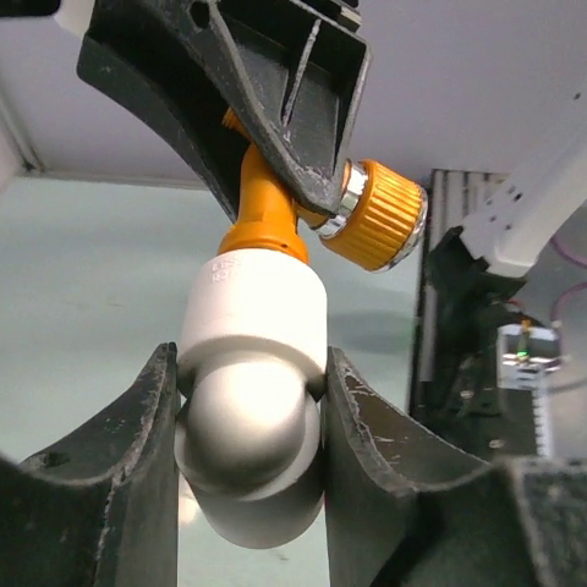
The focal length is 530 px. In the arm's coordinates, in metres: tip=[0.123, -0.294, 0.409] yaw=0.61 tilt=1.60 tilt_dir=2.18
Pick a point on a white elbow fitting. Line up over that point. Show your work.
White elbow fitting: pixel (253, 336)
Going straight down, the gripper lands at: (261, 357)
Offset right in the image ~ 0.002 m
Offset up in the image ~ -0.016 m (as if seen from straight overhead; perspective puts the point's pixel above the landing spot)
Image right, in the arm's axes = (cos(yaw), sin(yaw)) = (cos(0.61), sin(0.61)) = (0.820, 0.573)
Image up, in the arm's axes = (-sin(yaw), cos(yaw)) = (-0.573, 0.820)
Move = offset right * image right + offset up * image up = 0.002 * (0.820, 0.573) + (-0.016) * (-0.573, 0.820) = (0.011, -0.012) m
Target = tip + move = (0.123, -0.294) + (0.011, -0.012) = (0.134, -0.306) m
Length of the move = sqrt(0.011**2 + (-0.012)**2) = 0.016 m
Lined up to begin with (within 0.02 m)? 0.016 < 0.02, so yes
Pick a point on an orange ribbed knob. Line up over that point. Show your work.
Orange ribbed knob: pixel (376, 239)
Going straight down, the gripper lands at: (261, 357)
Offset right in the image ~ 0.040 m
Offset up in the image ~ 0.060 m
Image right, in the arm's axes = (cos(yaw), sin(yaw)) = (cos(0.61), sin(0.61)) = (0.820, 0.573)
Image up, in the arm's axes = (-sin(yaw), cos(yaw)) = (-0.573, 0.820)
Move = offset right * image right + offset up * image up = 0.040 * (0.820, 0.573) + 0.060 * (-0.573, 0.820) = (-0.002, 0.072) m
Target = tip + move = (0.123, -0.294) + (-0.002, 0.072) = (0.121, -0.222) m
Length of the move = sqrt((-0.002)**2 + 0.072**2) = 0.072 m
Lined up to begin with (within 0.02 m)? 0.072 >= 0.02, so no
